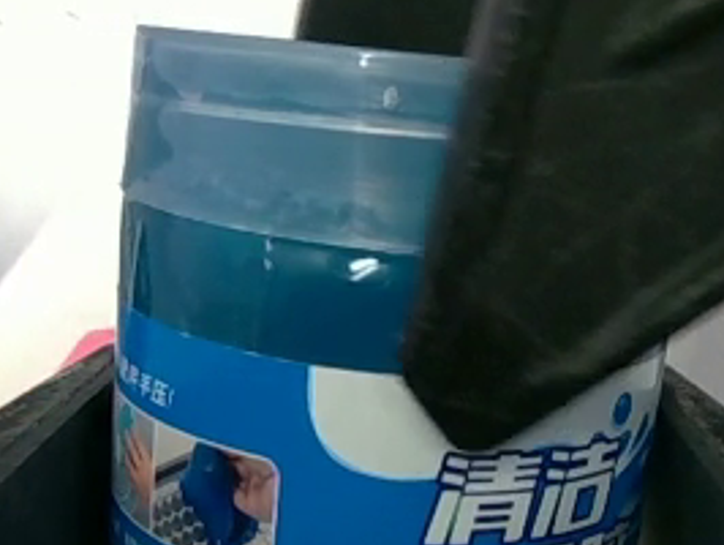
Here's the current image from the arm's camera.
Point (431, 235) lies at roughly 0.088 metres from the camera.
The camera sees point (292, 382) at a depth of 0.101 metres.
Relative to the camera, point (600, 423) sits at a depth of 0.104 metres.
The camera depth at point (624, 257) is 0.086 metres.
The distance from the camera to point (213, 232) is 0.101 metres.
The depth of point (47, 423) is 0.115 metres.
The Euclidean distance from point (624, 257) to point (17, 510) measures 0.062 metres.
Point (17, 510) sits 0.105 metres from the camera.
